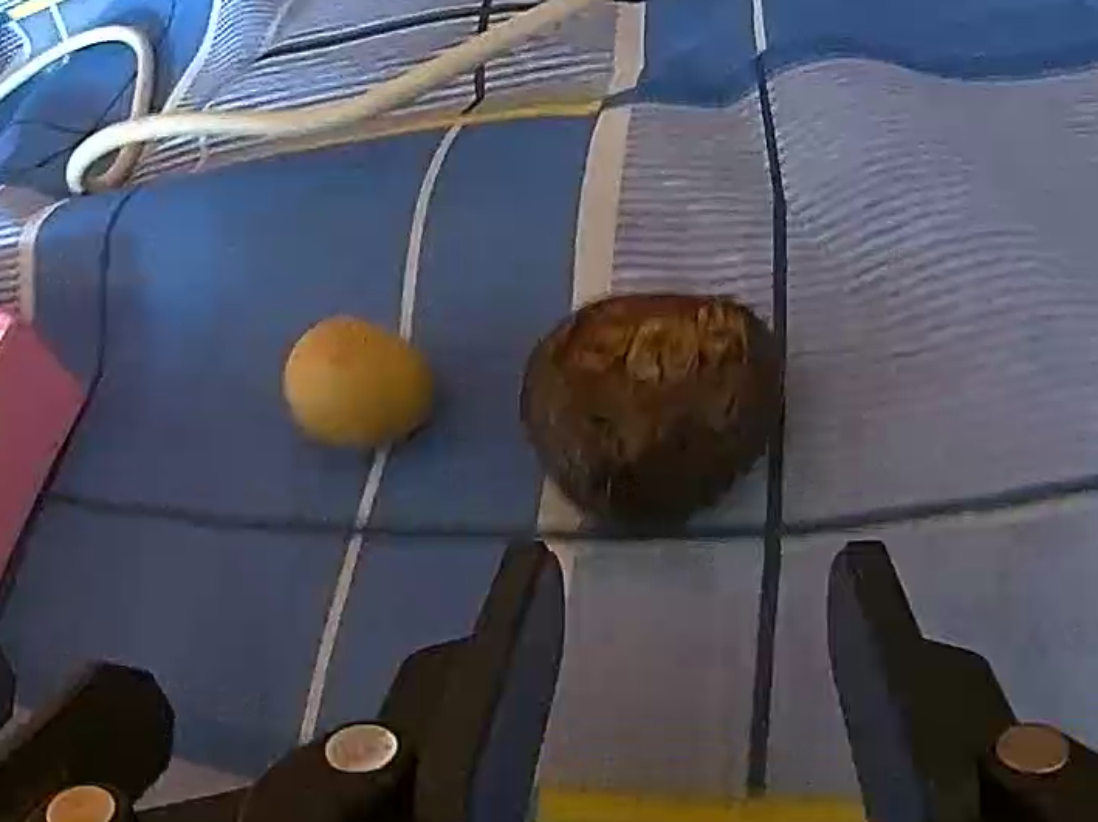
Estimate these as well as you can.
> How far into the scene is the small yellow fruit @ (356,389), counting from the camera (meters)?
0.167 m
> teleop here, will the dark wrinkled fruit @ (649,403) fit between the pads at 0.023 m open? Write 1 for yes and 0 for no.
0
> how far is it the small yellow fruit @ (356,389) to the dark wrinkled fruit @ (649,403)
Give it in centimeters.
5.8 cm
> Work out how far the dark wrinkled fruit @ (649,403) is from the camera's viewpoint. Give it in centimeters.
14.8 cm
